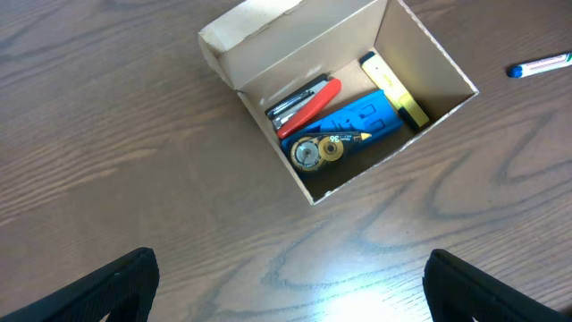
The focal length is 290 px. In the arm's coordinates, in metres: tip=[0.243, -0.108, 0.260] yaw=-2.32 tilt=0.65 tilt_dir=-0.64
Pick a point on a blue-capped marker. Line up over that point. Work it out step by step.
Blue-capped marker: at (525, 70)
Going straight down, the gripper lands at: (304, 228)
Gap right in the picture ≈ 0.270 m
Gap up in the picture ≈ 0.193 m
Picture right, in the arm's axes = (cos(yaw), sin(yaw)) = (cos(-2.32), sin(-2.32)) = (-0.681, -0.732)
Picture up, in the arm's axes = (-sin(yaw), cos(yaw)) = (0.732, -0.681)
Move = gap right * picture right + gap up * picture up = 0.270 * (-0.681, -0.732) + 0.193 * (0.732, -0.681) = (-0.043, -0.329) m
New position = tip + move = (0.243, -0.108) + (-0.043, -0.329) = (0.200, -0.437) m
Length of the move = sqrt((-0.043)^2 + (-0.329)^2) = 0.332 m
Lined up before moving (within 0.02 m)? 0.332 >= 0.02, so no
